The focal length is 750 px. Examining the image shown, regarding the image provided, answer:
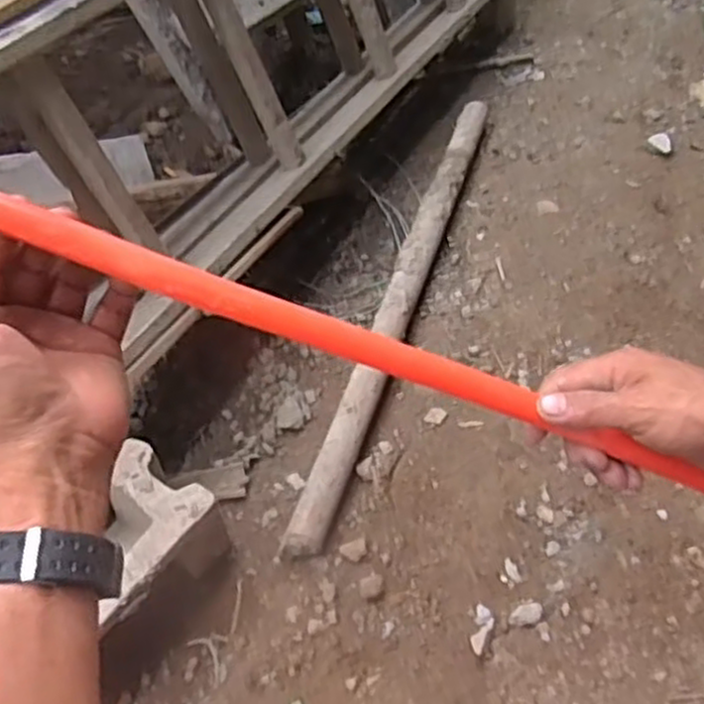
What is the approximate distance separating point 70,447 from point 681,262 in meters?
1.03

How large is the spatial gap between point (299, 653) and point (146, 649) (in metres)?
0.17

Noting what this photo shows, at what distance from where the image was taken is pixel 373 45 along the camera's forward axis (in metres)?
1.21

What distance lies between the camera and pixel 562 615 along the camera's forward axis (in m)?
0.89

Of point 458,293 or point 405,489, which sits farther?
point 458,293

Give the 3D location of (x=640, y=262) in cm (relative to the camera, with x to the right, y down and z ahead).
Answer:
(46.0, -14.4, 116.0)

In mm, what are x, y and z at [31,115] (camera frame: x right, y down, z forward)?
(-347, -260, 837)

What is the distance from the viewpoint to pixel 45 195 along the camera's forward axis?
1072 mm

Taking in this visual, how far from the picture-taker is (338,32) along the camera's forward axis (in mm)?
1234

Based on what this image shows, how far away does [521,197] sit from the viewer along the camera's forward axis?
4.148ft

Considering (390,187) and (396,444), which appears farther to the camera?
(390,187)

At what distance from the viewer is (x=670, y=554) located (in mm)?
909

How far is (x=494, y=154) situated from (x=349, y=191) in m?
0.28

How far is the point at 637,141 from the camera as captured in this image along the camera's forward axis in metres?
1.32

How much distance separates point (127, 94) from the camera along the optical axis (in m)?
1.54

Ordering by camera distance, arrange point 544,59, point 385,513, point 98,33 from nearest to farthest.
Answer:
1. point 385,513
2. point 544,59
3. point 98,33

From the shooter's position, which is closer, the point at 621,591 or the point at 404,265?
the point at 621,591

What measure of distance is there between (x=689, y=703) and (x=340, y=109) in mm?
958

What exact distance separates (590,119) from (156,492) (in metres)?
1.02

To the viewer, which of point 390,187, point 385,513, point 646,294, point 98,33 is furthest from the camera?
point 98,33

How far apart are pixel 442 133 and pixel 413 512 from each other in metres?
0.73

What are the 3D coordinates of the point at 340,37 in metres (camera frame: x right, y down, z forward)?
(-0.018, -0.533, 1.240)

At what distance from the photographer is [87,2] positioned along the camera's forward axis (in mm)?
811
